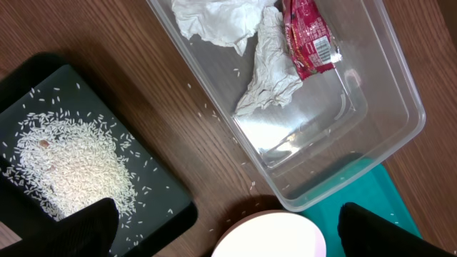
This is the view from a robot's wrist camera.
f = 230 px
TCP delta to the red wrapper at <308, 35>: Right by 96 mm; up by 51 mm; forward by 231 mm
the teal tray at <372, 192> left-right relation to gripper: Right
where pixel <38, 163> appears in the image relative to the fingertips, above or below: Above
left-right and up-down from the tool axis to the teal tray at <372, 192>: Right by 236 mm; down by 189 mm
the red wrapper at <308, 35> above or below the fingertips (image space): Above
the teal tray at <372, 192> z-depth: 380 mm
